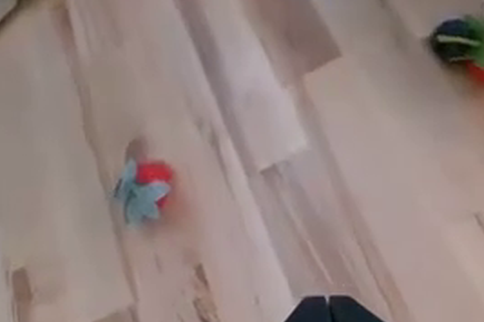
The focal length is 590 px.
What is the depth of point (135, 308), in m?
0.35
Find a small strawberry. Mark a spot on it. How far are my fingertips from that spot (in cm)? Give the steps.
Where the fingertips would meet: at (336, 320), depth ≈ 10.9 cm
Small strawberry: at (144, 183), depth ≈ 35.7 cm
Ahead = object depth − fingertip depth = 35.7 − 10.9 = 24.8 cm
Right of the fingertips ≈ -9.2 cm
Down from the fingertips ≈ -4.1 cm
Straight-line distance = √(ahead² + right² + down²) = √(24.8² + (-9.2)² + (-4.1)²) = 26.8 cm
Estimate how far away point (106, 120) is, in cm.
41.9
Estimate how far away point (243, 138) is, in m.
0.37
